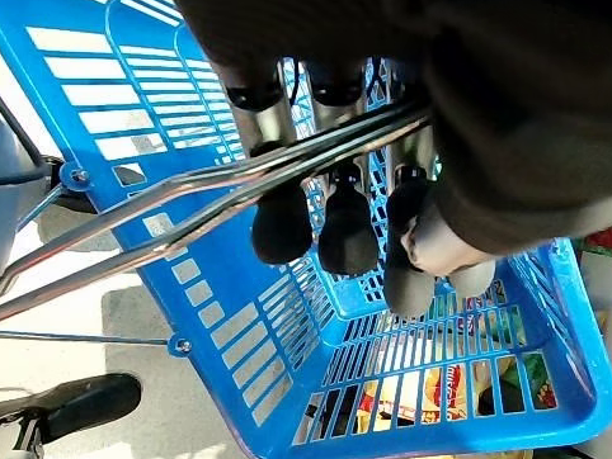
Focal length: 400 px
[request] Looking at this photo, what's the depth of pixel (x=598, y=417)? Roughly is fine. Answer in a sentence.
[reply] The estimated depth of pixel (x=598, y=417) from the camera is 18 cm.
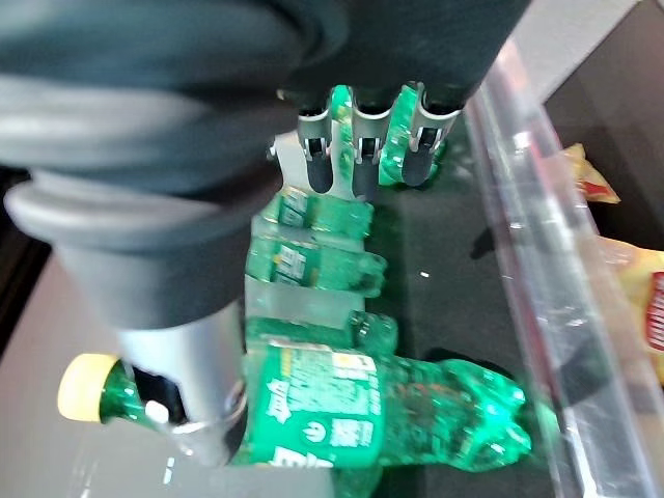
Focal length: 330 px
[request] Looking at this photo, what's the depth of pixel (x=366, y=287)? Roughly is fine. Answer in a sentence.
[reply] The estimated depth of pixel (x=366, y=287) from the camera is 35 cm.
